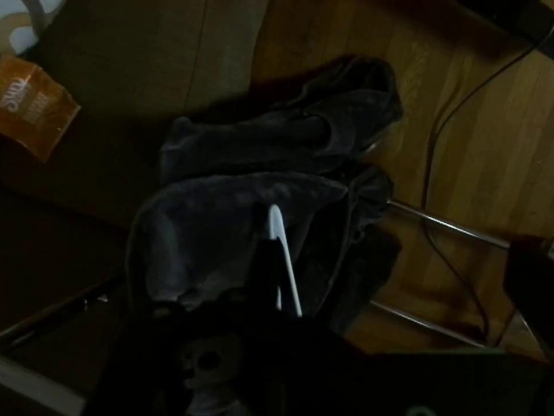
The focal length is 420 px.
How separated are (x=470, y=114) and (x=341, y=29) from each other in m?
0.382

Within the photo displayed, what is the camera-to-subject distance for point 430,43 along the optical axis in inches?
39.40

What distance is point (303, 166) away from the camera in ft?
2.494

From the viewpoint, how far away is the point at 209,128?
51.1cm

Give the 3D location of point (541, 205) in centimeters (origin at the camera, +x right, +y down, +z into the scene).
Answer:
(64.8, -0.6, 99.0)

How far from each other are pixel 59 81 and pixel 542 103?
102.4cm

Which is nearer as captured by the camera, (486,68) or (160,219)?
(160,219)

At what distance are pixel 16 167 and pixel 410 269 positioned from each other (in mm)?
910

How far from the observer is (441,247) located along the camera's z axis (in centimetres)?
106.2

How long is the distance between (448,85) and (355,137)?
290mm

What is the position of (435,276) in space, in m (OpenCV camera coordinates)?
(0.416, 0.180, 1.079)

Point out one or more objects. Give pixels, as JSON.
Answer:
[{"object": "hanger", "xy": [276, 219]}]

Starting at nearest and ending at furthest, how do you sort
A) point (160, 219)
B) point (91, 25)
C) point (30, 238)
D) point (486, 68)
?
point (160, 219)
point (91, 25)
point (30, 238)
point (486, 68)

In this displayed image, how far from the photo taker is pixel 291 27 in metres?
1.080

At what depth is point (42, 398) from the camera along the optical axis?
36.1 centimetres

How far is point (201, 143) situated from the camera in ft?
1.605

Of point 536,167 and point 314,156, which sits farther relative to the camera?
point 536,167

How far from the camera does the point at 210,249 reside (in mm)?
461
